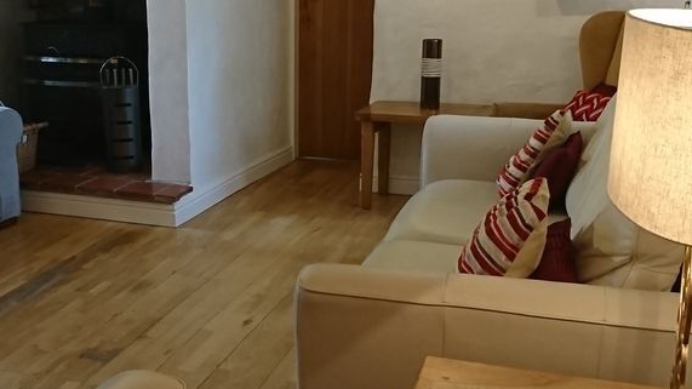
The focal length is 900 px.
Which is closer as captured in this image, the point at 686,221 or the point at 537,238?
the point at 686,221

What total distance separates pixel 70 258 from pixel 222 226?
880 millimetres

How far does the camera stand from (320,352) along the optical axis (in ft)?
6.83

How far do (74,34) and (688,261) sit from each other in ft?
14.4

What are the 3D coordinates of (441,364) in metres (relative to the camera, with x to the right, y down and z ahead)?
(0.19, 0.34, 1.90)

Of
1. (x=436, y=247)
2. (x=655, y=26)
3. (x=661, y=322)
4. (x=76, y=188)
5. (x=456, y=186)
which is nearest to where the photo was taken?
(x=655, y=26)

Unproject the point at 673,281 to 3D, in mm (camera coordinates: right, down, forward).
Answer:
(709, 190, 2120)

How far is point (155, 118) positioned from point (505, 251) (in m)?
3.00

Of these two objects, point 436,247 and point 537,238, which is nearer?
point 537,238

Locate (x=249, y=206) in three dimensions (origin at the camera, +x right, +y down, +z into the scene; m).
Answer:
(-0.56, 0.07, 5.11)

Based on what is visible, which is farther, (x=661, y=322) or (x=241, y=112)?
(x=241, y=112)

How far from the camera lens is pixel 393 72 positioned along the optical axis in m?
5.21

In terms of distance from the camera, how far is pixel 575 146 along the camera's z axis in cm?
308

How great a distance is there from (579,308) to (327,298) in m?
0.53

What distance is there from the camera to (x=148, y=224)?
15.5 ft

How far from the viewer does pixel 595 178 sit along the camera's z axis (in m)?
2.64

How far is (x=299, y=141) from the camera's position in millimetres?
6214

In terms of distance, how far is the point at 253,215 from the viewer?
16.3ft

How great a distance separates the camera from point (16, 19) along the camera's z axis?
555 cm

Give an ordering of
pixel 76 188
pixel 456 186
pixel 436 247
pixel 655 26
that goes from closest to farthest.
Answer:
1. pixel 655 26
2. pixel 436 247
3. pixel 456 186
4. pixel 76 188

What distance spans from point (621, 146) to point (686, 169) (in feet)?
0.45

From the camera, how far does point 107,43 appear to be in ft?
16.9

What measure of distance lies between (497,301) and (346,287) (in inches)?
12.8
